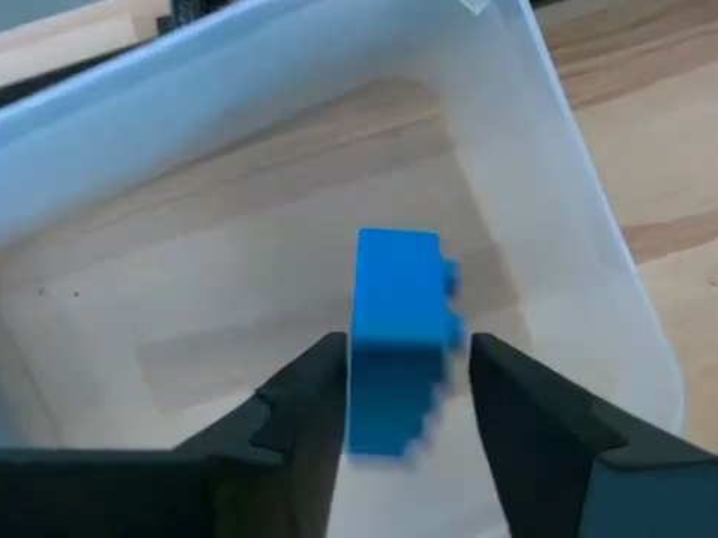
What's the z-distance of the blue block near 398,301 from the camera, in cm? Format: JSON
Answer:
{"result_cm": 10.4}
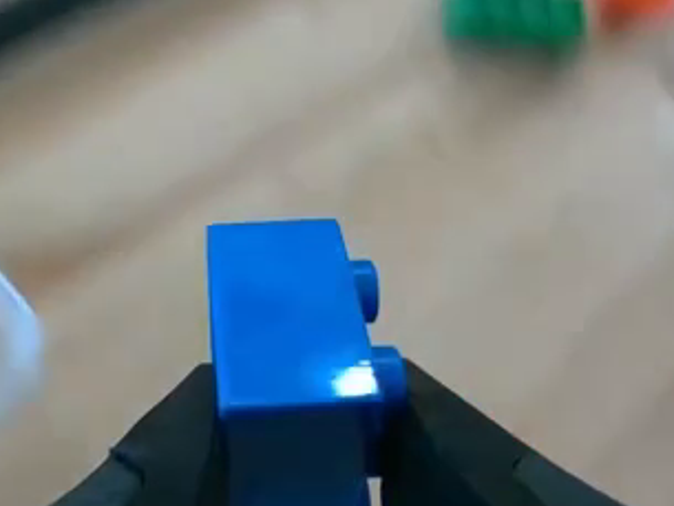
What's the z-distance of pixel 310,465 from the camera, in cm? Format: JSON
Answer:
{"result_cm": 9.1}
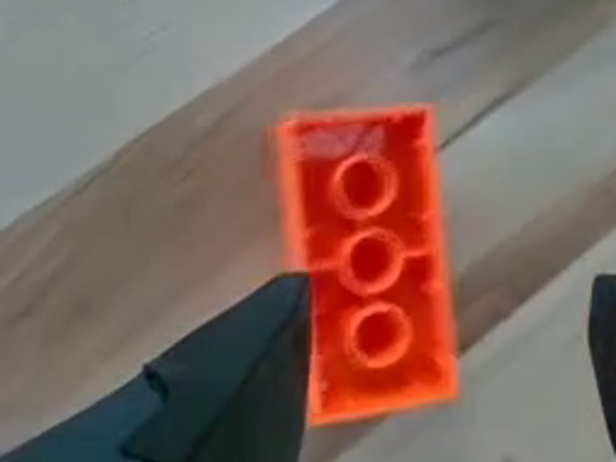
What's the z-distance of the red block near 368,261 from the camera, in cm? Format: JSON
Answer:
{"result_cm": 17.1}
